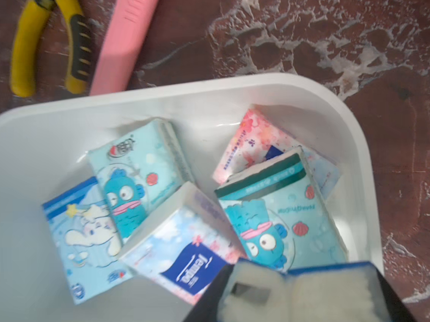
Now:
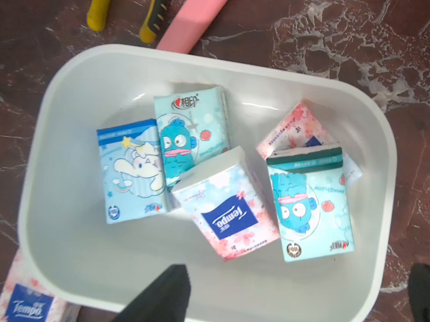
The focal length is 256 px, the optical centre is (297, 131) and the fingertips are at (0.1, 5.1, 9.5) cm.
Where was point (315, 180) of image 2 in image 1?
[276, 202]
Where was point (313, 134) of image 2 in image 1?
[270, 143]
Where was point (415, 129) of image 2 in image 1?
[398, 100]
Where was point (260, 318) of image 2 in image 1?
out of view
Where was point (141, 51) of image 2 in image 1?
[58, 105]
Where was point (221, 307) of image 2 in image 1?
out of view
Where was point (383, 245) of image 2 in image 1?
[377, 255]
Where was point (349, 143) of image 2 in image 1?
[318, 140]
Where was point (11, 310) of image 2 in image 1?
out of view
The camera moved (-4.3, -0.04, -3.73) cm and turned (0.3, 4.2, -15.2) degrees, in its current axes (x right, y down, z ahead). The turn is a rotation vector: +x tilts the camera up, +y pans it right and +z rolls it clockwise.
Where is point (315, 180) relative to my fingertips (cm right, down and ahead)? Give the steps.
In image 1: (276, 202)
Lens distortion: small
Corrected for the turn = (276, 202) rotated by (-0.3, -4.2, 15.2) degrees = (239, 194)
Shift in x = 239 − 315 = -76 px
Pixels from centre = 239 − 297 = -58 px
Depth = (focal length × move right − pixels from centre × move ahead) ÷ shift = (256 × (-4.3) − (-58) × (-3.73)) ÷ (-76) = (-1100.8 − 216.34) ÷ (-76) = -1317.14 ÷ (-76) = 17.3 cm
Right of the camera ≈ 1.2 cm
Down from the camera ≈ 3.1 cm
Offset = (right, down, depth) − fingertips = (1.2, 3.1, 17.3) − (0.1, 5.1, 9.5) = (1.1, -2.0, 7.8) cm
Between the fingers? no
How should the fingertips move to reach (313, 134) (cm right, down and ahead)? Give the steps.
In image 1: (270, 143)
Lens distortion: small
Corrected for the turn = (270, 143) rotated by (-0.3, -4.2, 15.2) degrees = (249, 134)
Shift in x = 249 − 313 = -64 px
Pixels from centre = 249 − 297 = -48 px
Depth = (focal length × move right − pixels from centre × move ahead) ÷ shift = (256 × (-4.3) − (-48) × (-3.73)) ÷ (-64) = (-1100.8 − 179.04) ÷ (-64) = -1279.84 ÷ (-64) = 20.0 cm
Right of the camera = (x − centre x) × depth ÷ focal length = (313 − 297) × 20.0 ÷ 256 = 1.2 cm
Down from the camera = (y − centre y) × depth ÷ focal length = (134 − 131) × 20.0 ÷ 256 = 0.2 cm
Offset = (right, down, depth) − fingertips = (1.2, 0.2, 20.0) − (0.1, 5.1, 9.5) = (1.1, -4.9, 10.5) cm
Between the fingers? no
